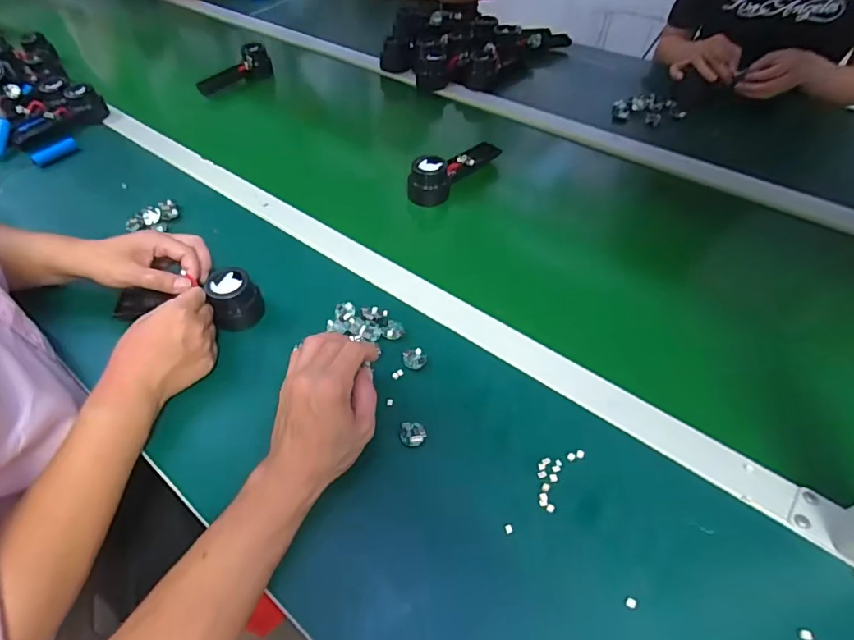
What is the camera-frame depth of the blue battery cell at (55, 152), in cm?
80.6
